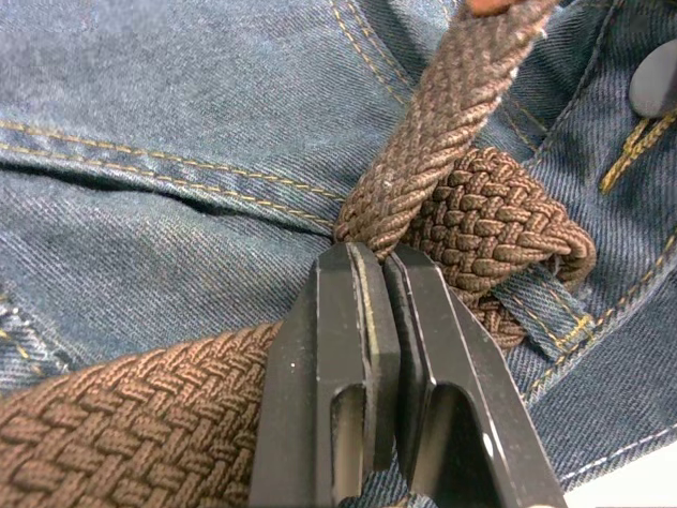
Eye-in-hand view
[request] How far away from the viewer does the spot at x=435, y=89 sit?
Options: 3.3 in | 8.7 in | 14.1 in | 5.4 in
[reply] 3.3 in
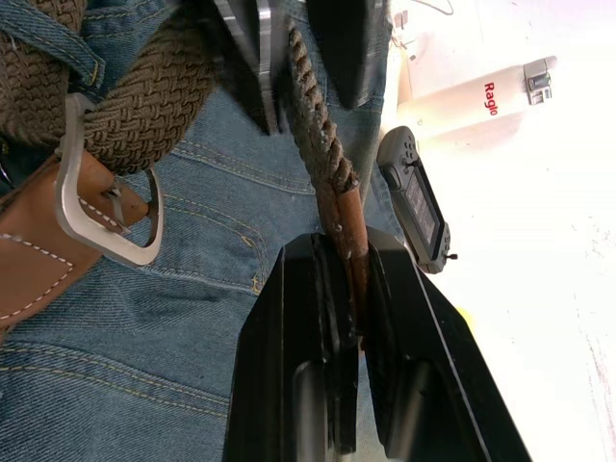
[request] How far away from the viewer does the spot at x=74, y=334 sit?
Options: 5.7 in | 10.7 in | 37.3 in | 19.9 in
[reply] 5.7 in
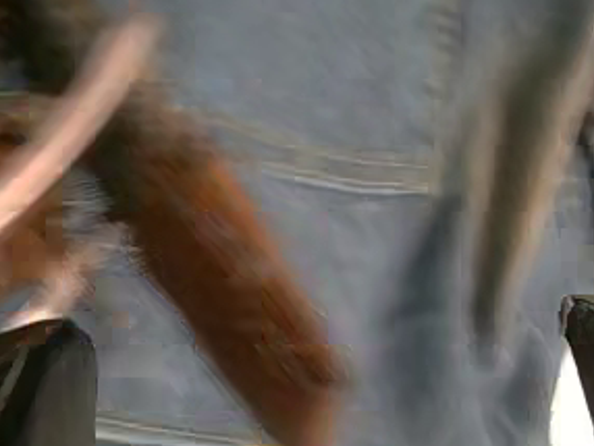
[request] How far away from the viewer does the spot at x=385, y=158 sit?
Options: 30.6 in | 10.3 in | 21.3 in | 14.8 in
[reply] 10.3 in
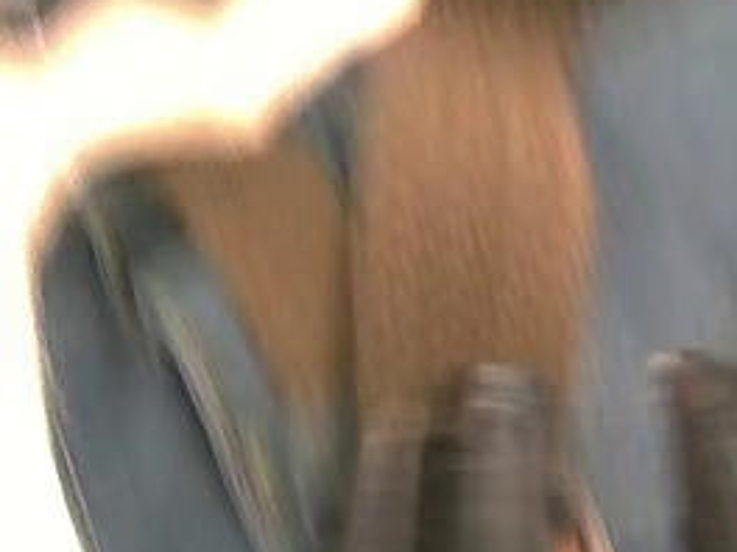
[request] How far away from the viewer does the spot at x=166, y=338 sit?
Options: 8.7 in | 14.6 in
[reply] 8.7 in
